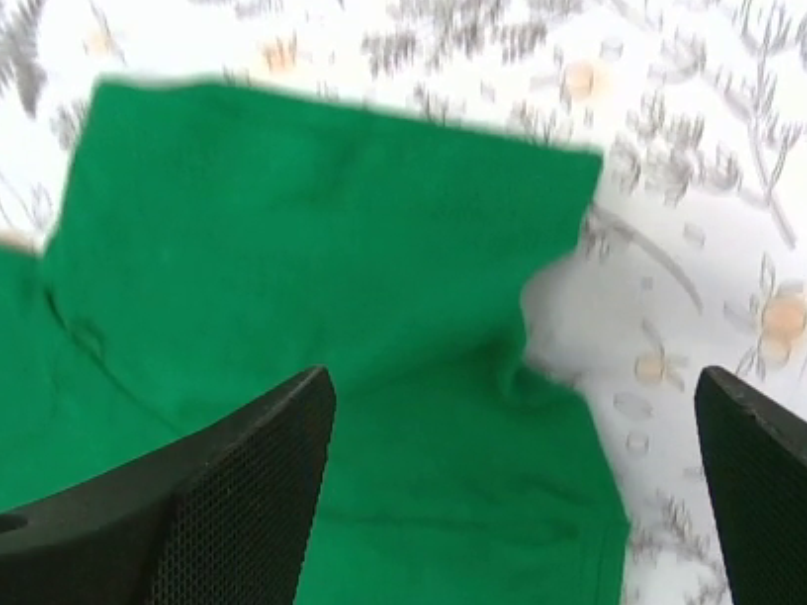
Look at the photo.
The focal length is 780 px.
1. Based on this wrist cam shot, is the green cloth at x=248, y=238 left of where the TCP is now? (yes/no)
yes
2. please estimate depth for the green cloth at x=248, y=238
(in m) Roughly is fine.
It's about 0.24 m away.
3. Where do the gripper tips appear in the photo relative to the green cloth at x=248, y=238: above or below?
In the photo, the gripper tips are below the green cloth at x=248, y=238.
